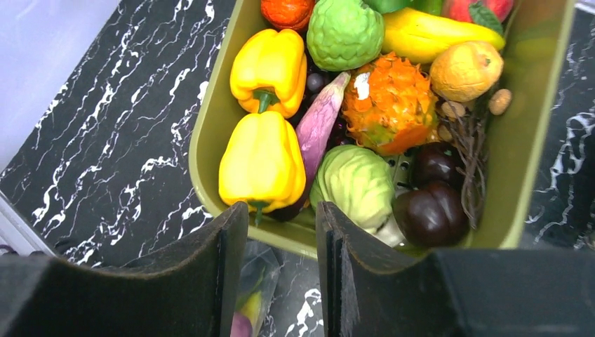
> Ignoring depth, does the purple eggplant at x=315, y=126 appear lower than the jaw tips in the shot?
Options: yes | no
no
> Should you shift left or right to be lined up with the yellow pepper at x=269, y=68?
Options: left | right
left
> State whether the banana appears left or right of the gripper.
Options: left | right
right
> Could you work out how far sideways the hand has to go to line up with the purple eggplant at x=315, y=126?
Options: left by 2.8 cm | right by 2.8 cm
right by 2.8 cm
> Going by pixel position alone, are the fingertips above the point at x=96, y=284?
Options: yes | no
yes
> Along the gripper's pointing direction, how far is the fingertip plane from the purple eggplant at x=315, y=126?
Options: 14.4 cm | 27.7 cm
14.4 cm
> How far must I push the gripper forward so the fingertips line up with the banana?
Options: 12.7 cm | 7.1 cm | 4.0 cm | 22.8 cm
22.8 cm
